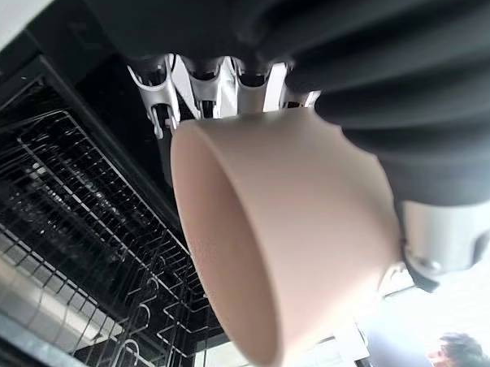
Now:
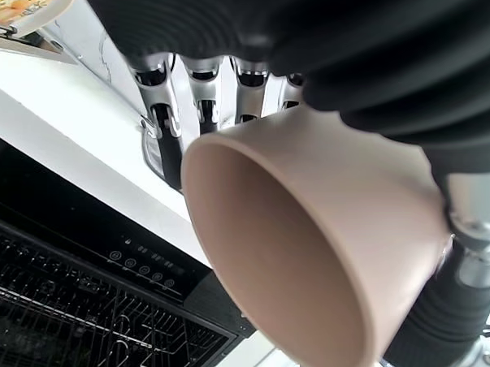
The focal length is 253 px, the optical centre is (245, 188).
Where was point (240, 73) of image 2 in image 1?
on the gripper
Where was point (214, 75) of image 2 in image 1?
on the gripper
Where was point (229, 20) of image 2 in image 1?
on the gripper
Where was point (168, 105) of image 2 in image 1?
on the gripper
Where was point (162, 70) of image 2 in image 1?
on the gripper
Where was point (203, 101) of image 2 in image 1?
on the gripper
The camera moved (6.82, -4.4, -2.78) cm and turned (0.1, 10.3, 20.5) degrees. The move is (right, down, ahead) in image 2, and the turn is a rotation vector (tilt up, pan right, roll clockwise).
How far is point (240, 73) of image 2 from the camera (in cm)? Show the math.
Same point in image 1: it moves with the camera, so can't triangulate
Depth by eye ≈ 12.9 cm
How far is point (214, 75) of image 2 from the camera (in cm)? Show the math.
Same point in image 1: it moves with the camera, so can't triangulate
Depth by eye ≈ 13.2 cm
